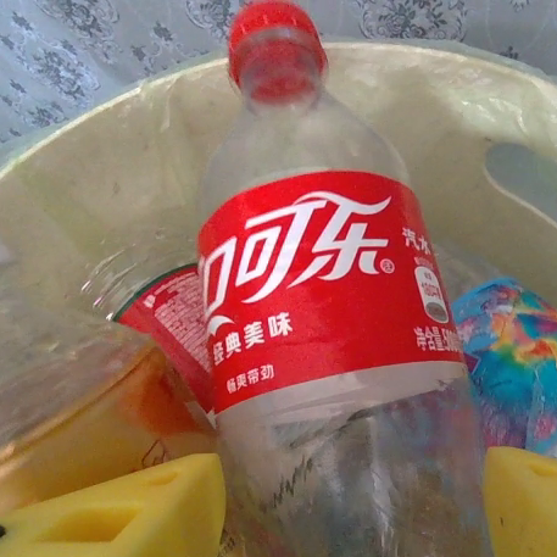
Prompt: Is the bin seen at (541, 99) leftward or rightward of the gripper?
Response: Right, I think.

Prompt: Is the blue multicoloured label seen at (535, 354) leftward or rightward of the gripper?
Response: Right, I think.

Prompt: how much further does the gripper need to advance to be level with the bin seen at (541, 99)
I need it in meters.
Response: Roughly 0.098 meters.

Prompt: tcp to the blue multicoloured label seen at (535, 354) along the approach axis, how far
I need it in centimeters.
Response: 4.4 centimeters more.

